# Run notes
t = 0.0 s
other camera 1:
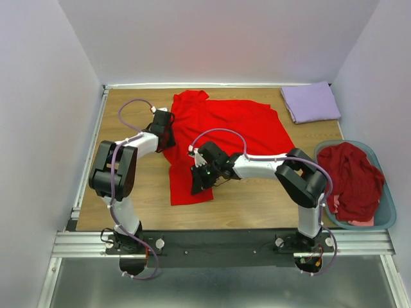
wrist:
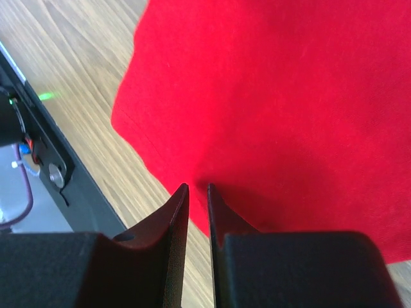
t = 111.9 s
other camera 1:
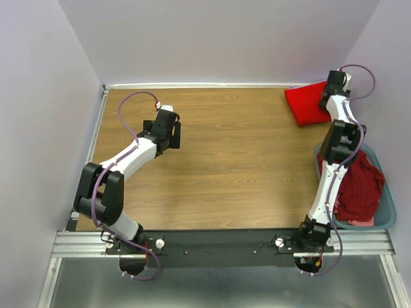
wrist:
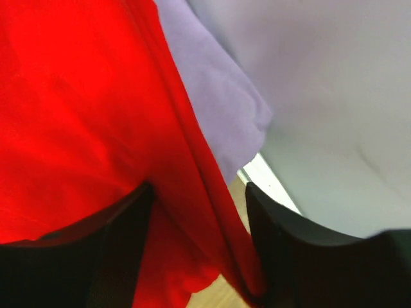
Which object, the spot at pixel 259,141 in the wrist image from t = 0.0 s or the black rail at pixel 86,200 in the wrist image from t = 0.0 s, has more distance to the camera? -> the black rail at pixel 86,200 in the wrist image from t = 0.0 s
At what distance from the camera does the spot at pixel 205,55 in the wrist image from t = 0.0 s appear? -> approximately 4.9 inches
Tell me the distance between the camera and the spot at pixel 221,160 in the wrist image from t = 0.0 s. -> approximately 5.6 inches
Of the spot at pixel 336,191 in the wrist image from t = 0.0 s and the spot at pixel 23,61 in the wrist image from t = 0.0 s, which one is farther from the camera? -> the spot at pixel 23,61 in the wrist image from t = 0.0 s
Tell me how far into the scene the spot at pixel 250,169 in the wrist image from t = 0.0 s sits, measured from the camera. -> approximately 5.2 inches
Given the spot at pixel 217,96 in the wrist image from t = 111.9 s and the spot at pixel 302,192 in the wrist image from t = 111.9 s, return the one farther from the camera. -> the spot at pixel 302,192 in the wrist image from t = 111.9 s
